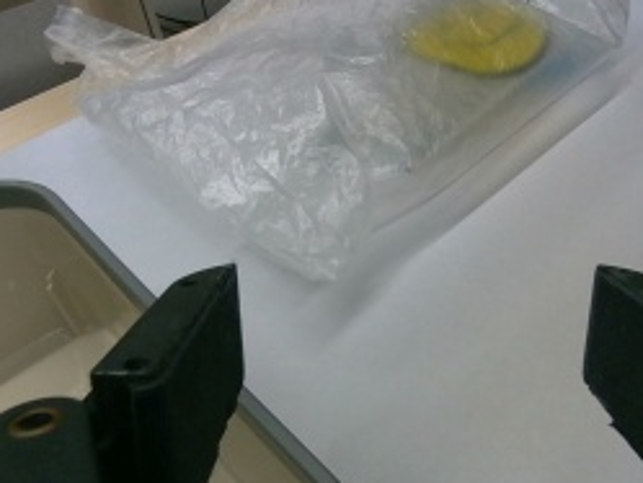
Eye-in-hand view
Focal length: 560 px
point-to-point distance the bag located at column 339, row 96–the beige bin located at column 16, row 213 - 155 mm
measured depth of the bag located at column 339, row 96 - 287 mm
the point at column 27, row 360 camera range - 275 mm
straight-line distance the point at column 102, row 223 to the point at column 27, row 360 - 98 mm
closer one (the point at column 636, row 135, the beige bin located at column 16, row 213) - the beige bin located at column 16, row 213
the point at column 636, row 285 → the point at column 275, row 1 length - 376 mm
nearer the camera, the point at column 448, row 295 or the point at column 520, row 442 - the point at column 520, row 442
direct distance the point at column 520, row 442–the point at column 448, row 295 - 82 mm
